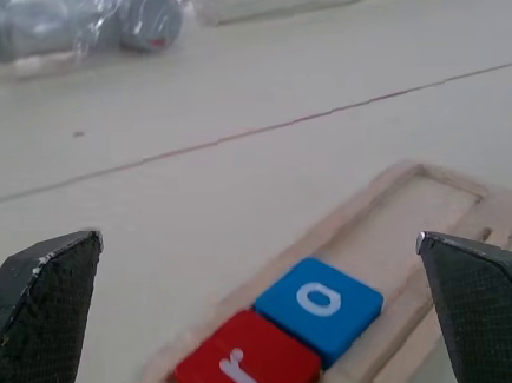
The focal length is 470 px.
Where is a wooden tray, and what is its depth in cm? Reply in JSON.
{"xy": [368, 236], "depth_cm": 17.3}
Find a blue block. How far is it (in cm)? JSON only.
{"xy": [319, 305], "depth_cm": 14.5}
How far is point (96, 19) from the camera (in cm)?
32.2
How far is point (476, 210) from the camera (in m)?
0.176
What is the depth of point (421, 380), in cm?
13.0
